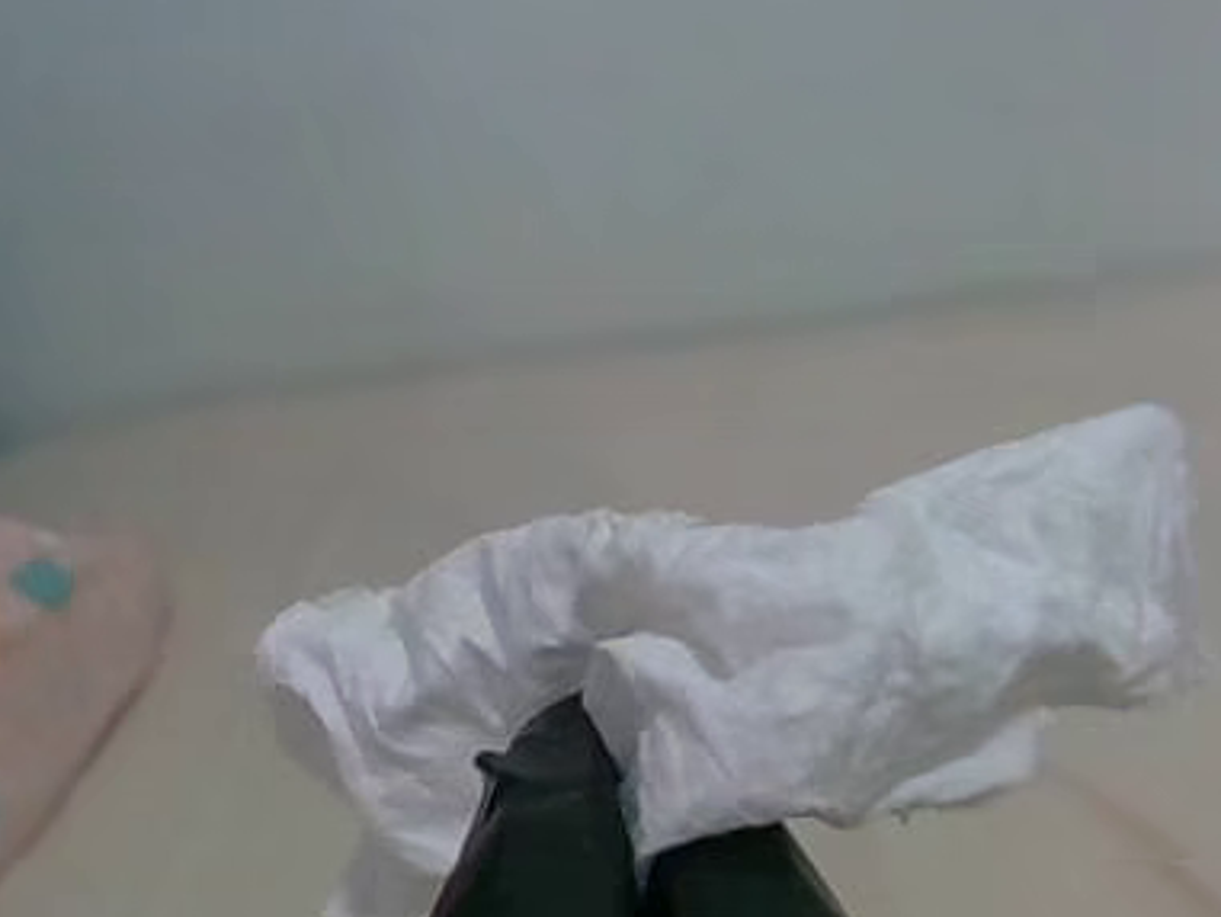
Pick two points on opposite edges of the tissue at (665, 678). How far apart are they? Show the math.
True size ≈ 7.3 cm
Edge pixels: (302, 753), (1194, 571)
Size in the image = √((1194 − 302)² + (753 − 571)²) = 910 px
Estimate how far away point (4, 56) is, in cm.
88.7
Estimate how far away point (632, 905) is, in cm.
7.4
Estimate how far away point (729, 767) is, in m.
0.080
